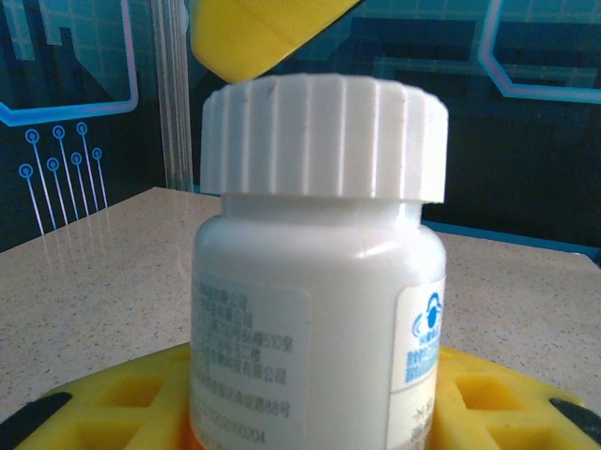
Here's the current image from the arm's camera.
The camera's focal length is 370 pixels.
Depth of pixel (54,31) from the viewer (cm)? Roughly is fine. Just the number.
45
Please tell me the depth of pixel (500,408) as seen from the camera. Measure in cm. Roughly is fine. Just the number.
7
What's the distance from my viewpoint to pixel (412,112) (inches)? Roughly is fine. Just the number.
2
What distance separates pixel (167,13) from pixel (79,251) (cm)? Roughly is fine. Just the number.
41
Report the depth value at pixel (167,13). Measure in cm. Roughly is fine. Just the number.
59
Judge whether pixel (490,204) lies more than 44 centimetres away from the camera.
yep
